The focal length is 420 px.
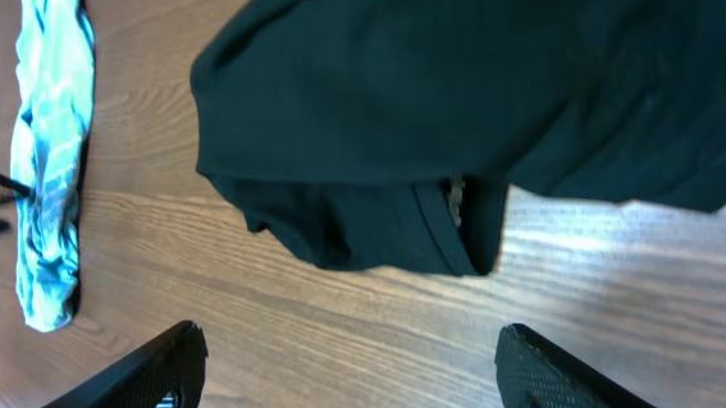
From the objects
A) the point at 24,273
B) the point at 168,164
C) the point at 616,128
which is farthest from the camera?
the point at 24,273

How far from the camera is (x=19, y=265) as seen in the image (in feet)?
1.91

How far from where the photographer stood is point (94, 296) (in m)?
0.51

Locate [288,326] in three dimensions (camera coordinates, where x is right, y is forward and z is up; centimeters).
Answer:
(-6.0, 33.3, -9.8)

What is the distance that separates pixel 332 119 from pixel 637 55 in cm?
14.7

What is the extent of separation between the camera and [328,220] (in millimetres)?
271

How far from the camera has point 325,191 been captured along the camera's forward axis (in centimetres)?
26.6

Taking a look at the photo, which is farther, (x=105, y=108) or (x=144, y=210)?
(x=105, y=108)

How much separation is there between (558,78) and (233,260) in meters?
0.29

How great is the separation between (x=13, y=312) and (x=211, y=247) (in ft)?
1.66

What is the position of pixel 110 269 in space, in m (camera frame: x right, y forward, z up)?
(-0.302, 0.487, -0.078)

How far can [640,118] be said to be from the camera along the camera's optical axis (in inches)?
7.64

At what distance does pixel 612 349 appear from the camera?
0.22 metres

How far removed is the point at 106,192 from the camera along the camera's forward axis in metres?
0.50

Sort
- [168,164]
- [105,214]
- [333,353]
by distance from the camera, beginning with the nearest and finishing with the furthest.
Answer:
[333,353] < [168,164] < [105,214]

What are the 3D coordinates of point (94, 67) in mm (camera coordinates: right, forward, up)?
(-366, 544, 186)

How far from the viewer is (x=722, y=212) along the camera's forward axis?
0.641 feet

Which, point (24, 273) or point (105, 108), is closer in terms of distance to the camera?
point (105, 108)

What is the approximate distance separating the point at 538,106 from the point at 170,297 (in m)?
0.39

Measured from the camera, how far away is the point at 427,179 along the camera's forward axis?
0.20m

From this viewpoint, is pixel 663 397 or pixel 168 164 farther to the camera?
pixel 168 164

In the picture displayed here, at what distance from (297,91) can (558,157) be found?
137 millimetres

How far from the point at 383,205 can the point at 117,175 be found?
0.41 m
